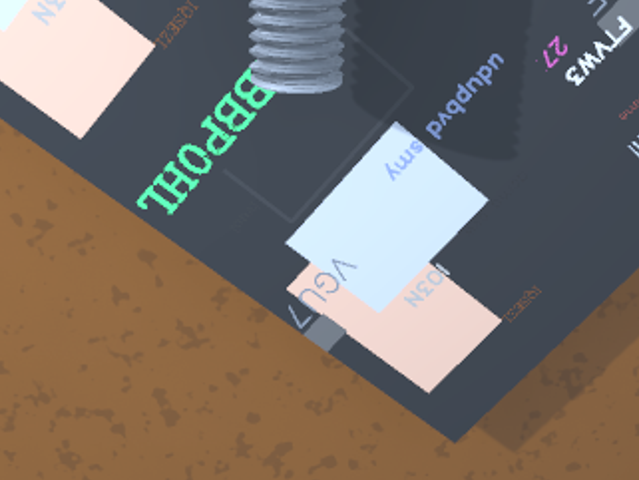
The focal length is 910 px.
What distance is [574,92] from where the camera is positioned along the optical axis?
214mm

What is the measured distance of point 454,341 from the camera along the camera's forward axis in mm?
241

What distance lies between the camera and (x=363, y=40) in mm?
208

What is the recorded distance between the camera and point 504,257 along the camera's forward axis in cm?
23.1

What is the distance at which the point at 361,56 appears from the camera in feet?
0.689

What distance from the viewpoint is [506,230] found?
0.749 feet
